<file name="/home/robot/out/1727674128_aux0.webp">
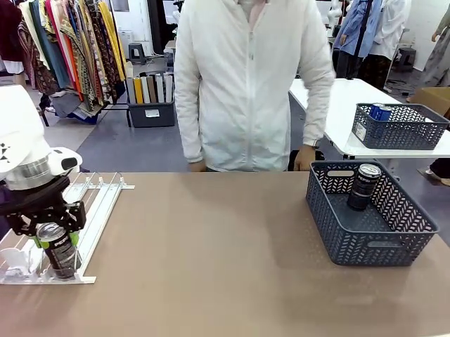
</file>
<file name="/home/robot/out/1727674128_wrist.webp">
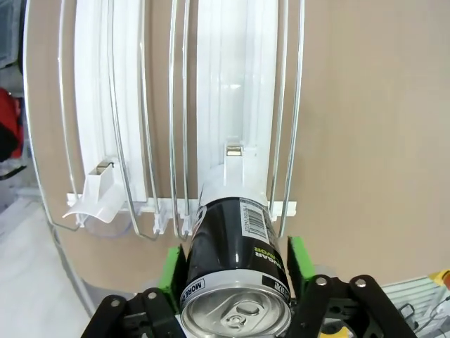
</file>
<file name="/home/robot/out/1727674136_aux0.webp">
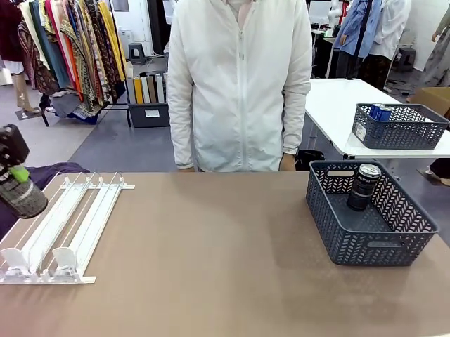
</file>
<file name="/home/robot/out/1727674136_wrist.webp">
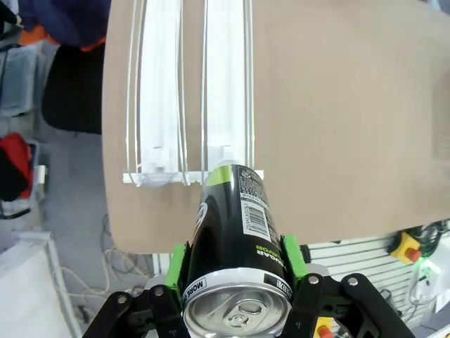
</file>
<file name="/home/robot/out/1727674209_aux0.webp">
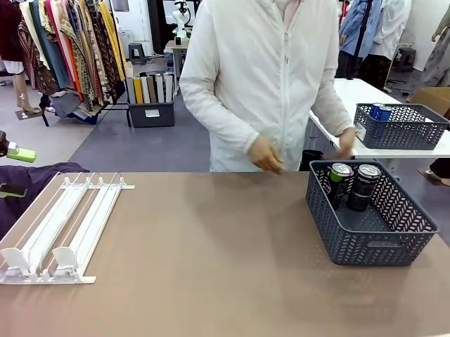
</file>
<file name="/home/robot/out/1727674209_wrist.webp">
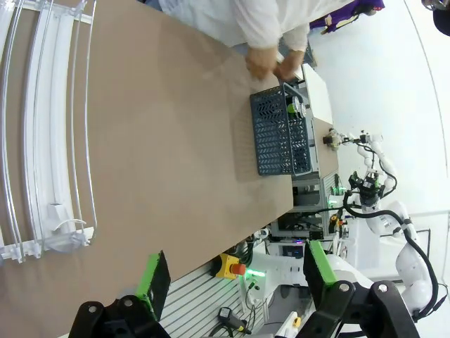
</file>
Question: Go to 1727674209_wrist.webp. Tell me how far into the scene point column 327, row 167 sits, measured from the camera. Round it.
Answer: Estimated at 275 cm.

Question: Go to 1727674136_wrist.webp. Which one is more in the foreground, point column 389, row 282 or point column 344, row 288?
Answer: Point column 344, row 288.

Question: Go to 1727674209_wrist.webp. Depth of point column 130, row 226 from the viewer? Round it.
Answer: It's about 41 cm away.

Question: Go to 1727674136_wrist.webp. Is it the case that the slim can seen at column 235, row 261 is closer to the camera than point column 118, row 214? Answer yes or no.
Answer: Yes.

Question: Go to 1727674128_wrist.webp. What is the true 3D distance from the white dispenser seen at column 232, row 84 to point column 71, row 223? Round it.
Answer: Roughly 24 cm.

